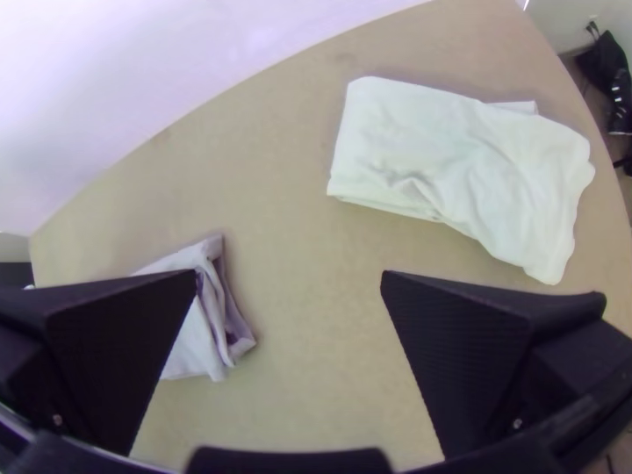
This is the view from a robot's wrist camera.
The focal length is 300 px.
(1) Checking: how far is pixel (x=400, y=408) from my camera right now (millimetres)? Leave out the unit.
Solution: 334
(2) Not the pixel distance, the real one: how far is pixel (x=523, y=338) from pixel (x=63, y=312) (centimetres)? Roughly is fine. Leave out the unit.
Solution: 9
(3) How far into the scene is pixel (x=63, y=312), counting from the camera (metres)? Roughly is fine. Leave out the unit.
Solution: 0.04
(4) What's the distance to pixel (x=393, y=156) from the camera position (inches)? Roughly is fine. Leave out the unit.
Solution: 11
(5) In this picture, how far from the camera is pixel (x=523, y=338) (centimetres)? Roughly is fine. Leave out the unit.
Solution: 5
